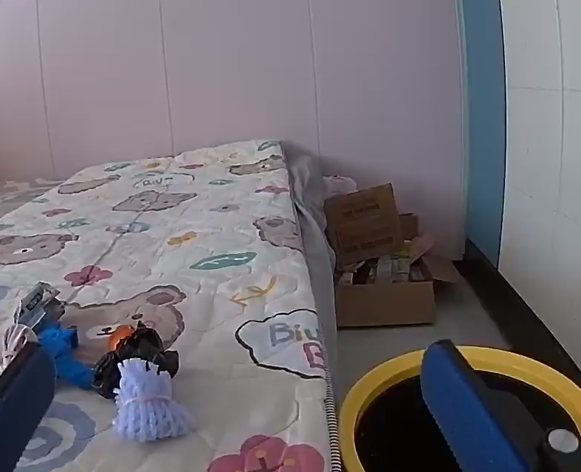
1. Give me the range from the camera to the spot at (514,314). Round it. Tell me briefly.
1.3 m, roughly.
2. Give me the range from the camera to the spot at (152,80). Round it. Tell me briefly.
1.7 m, roughly.
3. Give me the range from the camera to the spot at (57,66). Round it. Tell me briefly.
1.7 m, roughly.
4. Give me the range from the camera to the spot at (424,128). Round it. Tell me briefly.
1.8 m, roughly.
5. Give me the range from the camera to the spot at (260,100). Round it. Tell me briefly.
1.8 m, roughly.
